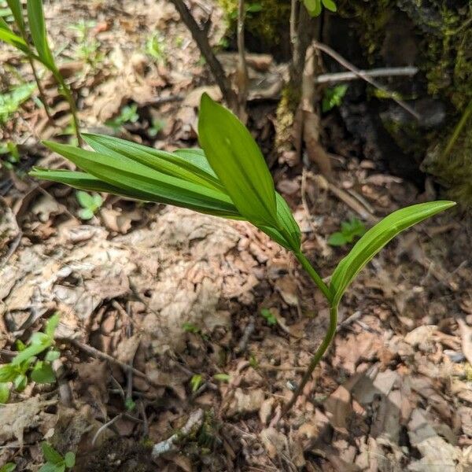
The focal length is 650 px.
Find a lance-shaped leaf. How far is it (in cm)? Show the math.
Pixel: (142, 181)
Endpoints: (45, 143), (238, 212)
Size in the image = √((238 - 45)² + (212 - 143)²) = 205 px
Actual size ≈ 9.3 cm
Distance from the camera = focal length × actual size / size in the image = 650 × 9.3 / 205 = 29.5 cm
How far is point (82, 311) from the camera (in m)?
0.415
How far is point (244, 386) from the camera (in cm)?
41.4
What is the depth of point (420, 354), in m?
0.437
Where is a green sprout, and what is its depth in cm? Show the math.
Pixel: (225, 194)
Endpoints: (46, 144), (373, 254)
Size in the image = √((373 - 46)² + (254 - 144)²) = 345 px
Actual size ≈ 15.5 cm
Distance from the camera = focal length × actual size / size in the image = 650 × 15.5 / 345 = 29.2 cm
